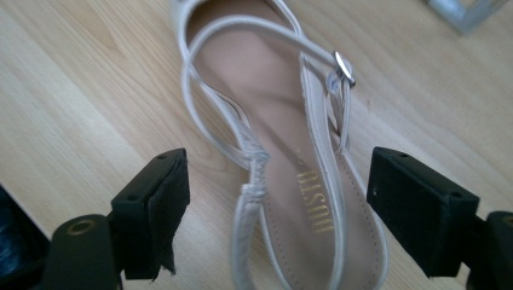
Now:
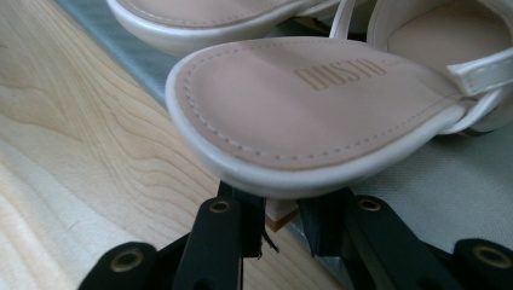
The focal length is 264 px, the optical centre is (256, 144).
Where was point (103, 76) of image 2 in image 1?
out of view
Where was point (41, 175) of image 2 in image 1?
out of view
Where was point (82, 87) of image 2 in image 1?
out of view
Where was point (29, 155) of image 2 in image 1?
out of view
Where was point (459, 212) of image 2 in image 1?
out of view
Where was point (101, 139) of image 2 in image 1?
out of view
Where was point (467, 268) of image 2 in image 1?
on the gripper
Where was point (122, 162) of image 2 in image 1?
out of view
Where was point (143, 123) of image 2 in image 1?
out of view
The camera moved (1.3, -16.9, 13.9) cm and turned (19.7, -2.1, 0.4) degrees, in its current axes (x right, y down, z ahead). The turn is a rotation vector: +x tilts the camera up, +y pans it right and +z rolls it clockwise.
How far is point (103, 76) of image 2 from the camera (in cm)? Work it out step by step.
Match in image 1: out of view, so can't triangulate
Estimated depth ~ 17.1 cm
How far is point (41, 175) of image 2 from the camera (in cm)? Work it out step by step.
Match in image 1: out of view, so can't triangulate
Estimated depth ~ 14.2 cm
